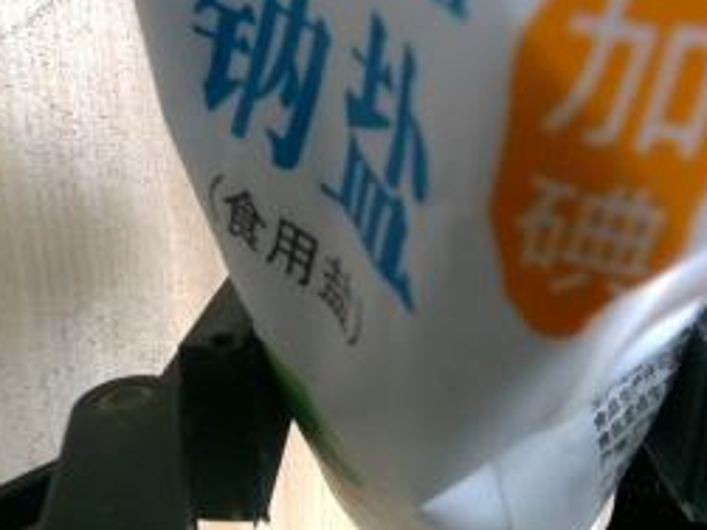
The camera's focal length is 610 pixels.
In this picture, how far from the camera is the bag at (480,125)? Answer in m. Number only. 0.045
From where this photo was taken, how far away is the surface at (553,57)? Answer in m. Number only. 0.041
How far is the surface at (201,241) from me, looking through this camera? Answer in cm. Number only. 18.4
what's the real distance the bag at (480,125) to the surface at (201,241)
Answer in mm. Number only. 149
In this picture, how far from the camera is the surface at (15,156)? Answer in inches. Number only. 5.7
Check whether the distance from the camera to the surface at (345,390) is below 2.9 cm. no
